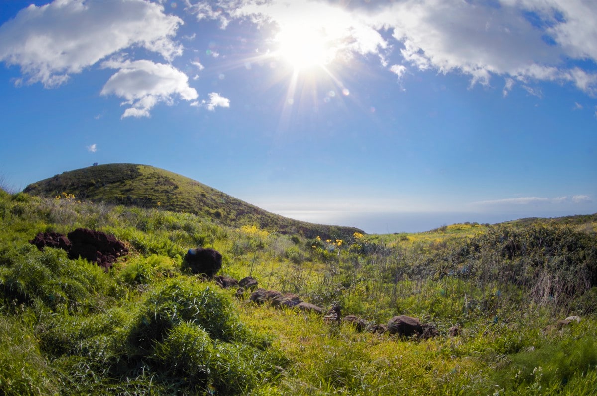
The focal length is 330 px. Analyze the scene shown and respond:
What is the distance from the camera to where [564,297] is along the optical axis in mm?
6941

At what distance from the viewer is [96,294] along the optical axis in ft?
16.8

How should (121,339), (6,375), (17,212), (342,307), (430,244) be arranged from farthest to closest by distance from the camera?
(430,244), (17,212), (342,307), (121,339), (6,375)

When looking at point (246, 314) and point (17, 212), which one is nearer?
point (246, 314)

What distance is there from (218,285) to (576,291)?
25.1 ft

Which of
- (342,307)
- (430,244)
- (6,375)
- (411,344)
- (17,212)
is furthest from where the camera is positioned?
(430,244)

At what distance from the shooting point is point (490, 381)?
132 inches

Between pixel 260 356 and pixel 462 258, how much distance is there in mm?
9107

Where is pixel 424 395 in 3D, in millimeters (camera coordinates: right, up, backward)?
(1217, -1916, -3227)

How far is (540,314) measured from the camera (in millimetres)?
5945

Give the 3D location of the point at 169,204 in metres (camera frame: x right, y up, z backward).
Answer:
(-13.06, -0.63, -33.69)

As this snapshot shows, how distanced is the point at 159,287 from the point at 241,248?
7179 mm

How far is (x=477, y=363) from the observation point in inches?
154

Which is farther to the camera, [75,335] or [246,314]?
[246,314]

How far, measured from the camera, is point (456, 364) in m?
3.78

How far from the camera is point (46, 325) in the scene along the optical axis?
382cm

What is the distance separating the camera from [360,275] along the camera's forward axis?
339 inches

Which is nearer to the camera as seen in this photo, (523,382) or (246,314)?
(523,382)

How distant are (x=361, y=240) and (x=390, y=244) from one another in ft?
17.4

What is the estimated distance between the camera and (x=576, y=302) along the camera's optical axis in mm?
6793

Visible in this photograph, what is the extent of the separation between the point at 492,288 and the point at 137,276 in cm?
740

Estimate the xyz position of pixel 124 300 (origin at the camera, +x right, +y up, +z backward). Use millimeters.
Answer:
(-2658, -1563, -5090)

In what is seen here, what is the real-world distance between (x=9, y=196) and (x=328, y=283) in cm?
958
